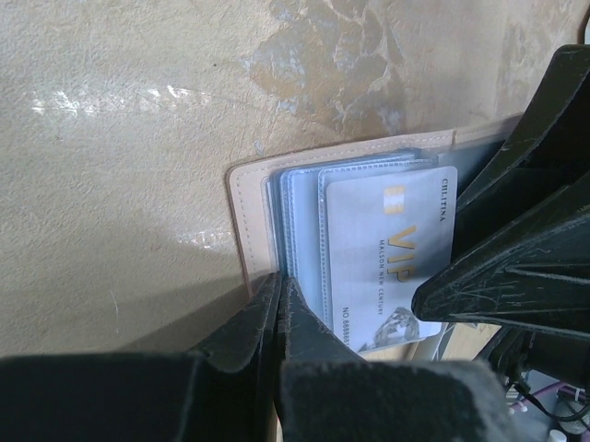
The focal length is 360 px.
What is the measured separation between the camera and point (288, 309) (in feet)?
0.335

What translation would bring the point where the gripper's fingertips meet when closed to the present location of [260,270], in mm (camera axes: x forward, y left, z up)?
(-4, 8, 6)

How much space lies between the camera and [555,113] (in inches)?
5.58

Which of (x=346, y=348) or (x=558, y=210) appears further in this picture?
(x=558, y=210)

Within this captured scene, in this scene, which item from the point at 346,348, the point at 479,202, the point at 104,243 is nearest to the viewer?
the point at 346,348

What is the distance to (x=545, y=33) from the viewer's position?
0.318m

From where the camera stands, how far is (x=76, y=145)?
9.7 centimetres

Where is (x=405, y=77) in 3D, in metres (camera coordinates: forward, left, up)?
(0.191, -0.056, 0.078)

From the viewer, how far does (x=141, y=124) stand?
0.108 metres

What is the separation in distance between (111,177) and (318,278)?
0.086 m

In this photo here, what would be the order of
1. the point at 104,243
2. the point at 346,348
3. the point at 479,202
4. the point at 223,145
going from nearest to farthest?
the point at 346,348 → the point at 104,243 → the point at 223,145 → the point at 479,202

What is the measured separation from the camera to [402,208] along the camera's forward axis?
0.143m

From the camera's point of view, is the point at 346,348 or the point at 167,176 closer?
the point at 346,348

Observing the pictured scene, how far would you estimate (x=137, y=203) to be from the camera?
0.111 meters

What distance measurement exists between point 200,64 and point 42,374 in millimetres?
107

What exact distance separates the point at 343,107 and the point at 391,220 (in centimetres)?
5.8

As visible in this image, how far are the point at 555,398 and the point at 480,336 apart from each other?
1.557ft

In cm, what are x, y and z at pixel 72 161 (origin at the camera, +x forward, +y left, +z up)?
(9.7, 6.3, 1.7)

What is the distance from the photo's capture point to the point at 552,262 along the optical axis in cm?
13.1

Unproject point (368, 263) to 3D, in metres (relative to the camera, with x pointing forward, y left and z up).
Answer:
(0.150, -0.028, -0.017)

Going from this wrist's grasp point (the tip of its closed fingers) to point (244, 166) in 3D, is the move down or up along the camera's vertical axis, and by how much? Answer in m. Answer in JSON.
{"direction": "up", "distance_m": 0.046}

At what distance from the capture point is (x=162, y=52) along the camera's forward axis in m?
0.108

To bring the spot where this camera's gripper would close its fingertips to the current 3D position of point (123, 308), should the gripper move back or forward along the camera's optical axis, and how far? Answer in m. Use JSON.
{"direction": "back", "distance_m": 0.034}

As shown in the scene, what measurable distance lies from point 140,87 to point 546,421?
830 mm

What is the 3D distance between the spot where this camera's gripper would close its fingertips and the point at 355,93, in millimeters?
94

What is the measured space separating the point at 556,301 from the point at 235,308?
0.414ft

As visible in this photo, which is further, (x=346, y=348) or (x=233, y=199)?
(x=233, y=199)
